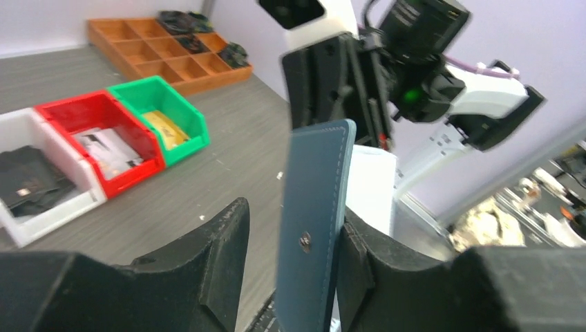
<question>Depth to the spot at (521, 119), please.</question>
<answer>The picture puts the spot at (521, 119) at a depth of 17.8 in.</answer>
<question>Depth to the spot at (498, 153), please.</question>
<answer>The picture puts the spot at (498, 153) at a depth of 30.0 in.</answer>
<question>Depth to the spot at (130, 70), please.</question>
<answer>The picture puts the spot at (130, 70) at a depth of 27.2 in.</answer>
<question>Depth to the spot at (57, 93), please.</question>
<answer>The picture puts the spot at (57, 93) at a depth of 23.3 in.</answer>
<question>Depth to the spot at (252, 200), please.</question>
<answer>The picture puts the spot at (252, 200) at a depth of 25.5 in.</answer>
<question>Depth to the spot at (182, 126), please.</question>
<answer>The picture puts the spot at (182, 126) at a depth of 26.3 in.</answer>
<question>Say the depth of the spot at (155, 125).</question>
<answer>The depth at the spot at (155, 125) is 25.4 in.</answer>
